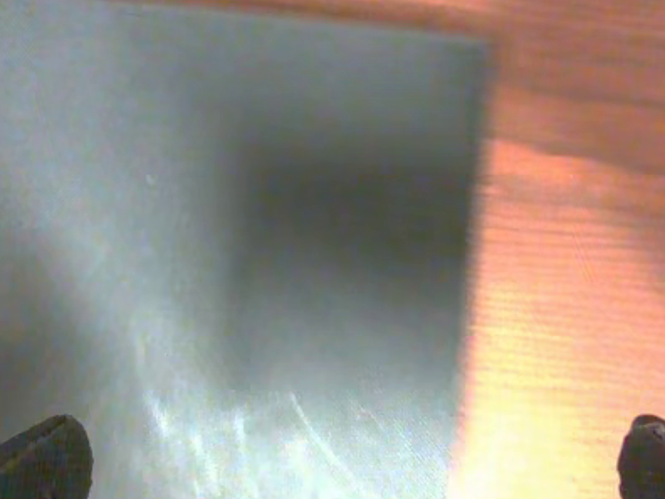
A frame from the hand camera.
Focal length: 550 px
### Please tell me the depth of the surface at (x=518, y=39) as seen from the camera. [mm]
Roughly 240 mm

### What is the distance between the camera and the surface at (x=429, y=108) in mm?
Roughly 238 mm

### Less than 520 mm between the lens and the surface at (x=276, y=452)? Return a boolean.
True

